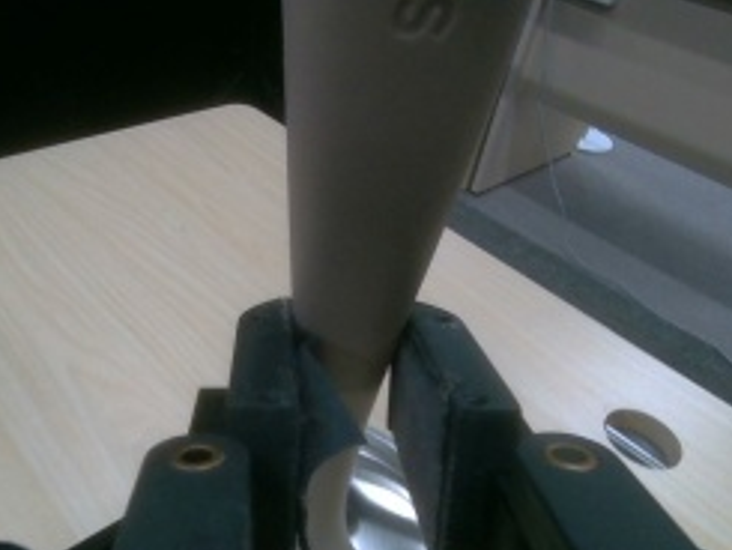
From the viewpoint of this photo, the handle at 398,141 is 0.06m away.
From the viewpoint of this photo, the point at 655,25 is 1.53m away.
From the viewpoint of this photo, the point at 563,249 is 1.88m away.
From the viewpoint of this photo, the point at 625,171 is 2.31m away.
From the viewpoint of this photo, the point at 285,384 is 0.08m away.
